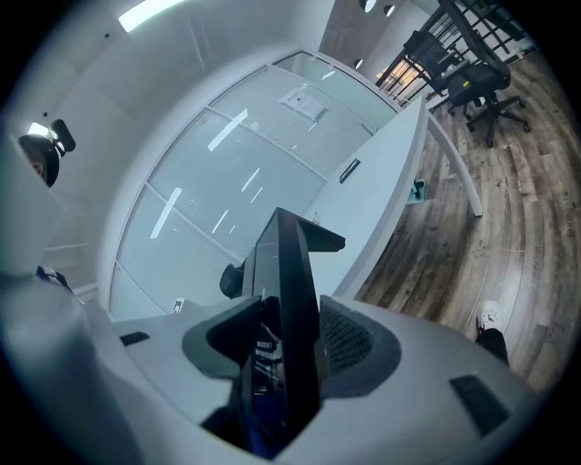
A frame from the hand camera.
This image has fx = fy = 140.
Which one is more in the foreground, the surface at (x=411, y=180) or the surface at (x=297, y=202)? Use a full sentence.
Comparing the surface at (x=411, y=180) and the surface at (x=297, y=202), the smaller distance from the camera belongs to the surface at (x=411, y=180).
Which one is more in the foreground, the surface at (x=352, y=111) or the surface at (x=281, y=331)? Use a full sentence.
Comparing the surface at (x=352, y=111) and the surface at (x=281, y=331), the smaller distance from the camera belongs to the surface at (x=281, y=331).
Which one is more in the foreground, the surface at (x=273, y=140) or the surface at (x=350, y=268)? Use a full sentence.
Comparing the surface at (x=273, y=140) and the surface at (x=350, y=268), the smaller distance from the camera belongs to the surface at (x=350, y=268).
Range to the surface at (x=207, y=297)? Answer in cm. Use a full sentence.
From where the picture was taken, the surface at (x=207, y=297) is about 116.5 cm away.
